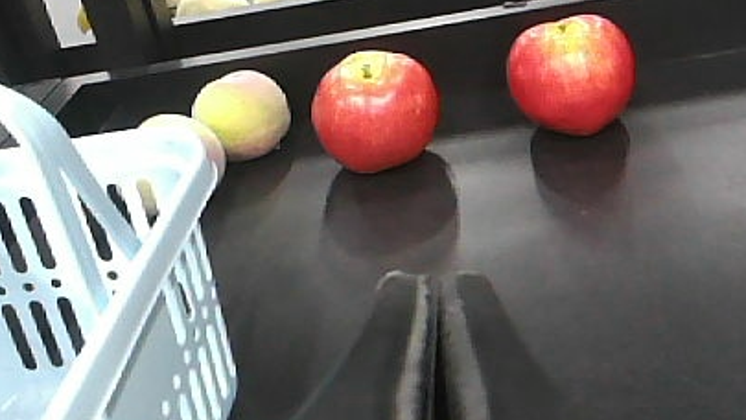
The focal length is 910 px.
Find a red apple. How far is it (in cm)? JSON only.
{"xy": [570, 67], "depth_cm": 67.0}
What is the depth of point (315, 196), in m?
0.702
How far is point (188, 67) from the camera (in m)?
0.812
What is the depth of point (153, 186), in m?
0.481
